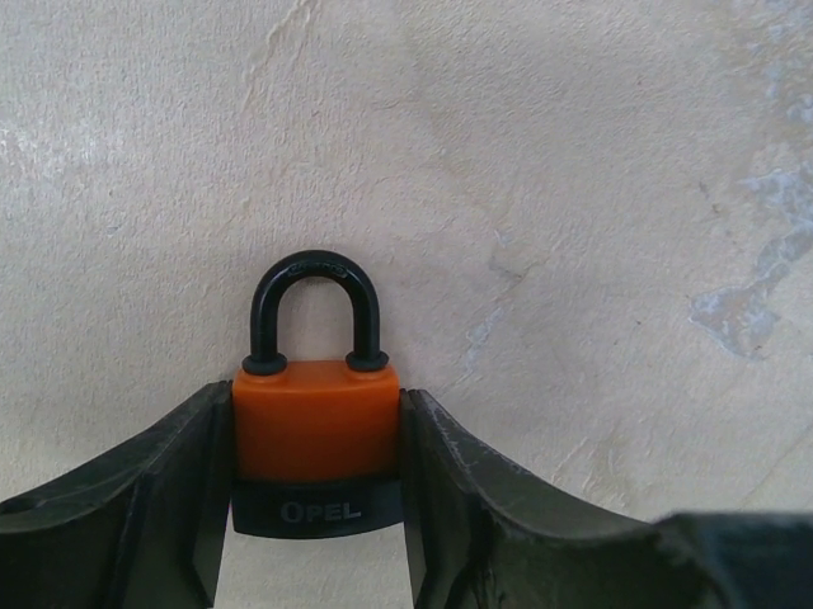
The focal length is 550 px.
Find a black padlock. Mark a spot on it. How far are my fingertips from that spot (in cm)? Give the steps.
Where the fingertips would meet: at (318, 398), depth ≈ 14.8 cm
Black padlock: at (314, 491), depth ≈ 13.5 cm
Forward = object depth − fingertip depth = 13.5 − 14.8 = -1.3 cm
Right of the fingertips ≈ 0.0 cm
Down from the fingertips ≈ 2.1 cm
Distance = √(forward² + right² + down²) = √((-1.3)² + 0.0² + 2.1²) = 2.5 cm
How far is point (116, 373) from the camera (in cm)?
14.5
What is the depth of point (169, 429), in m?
0.105
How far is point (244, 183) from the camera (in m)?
0.136
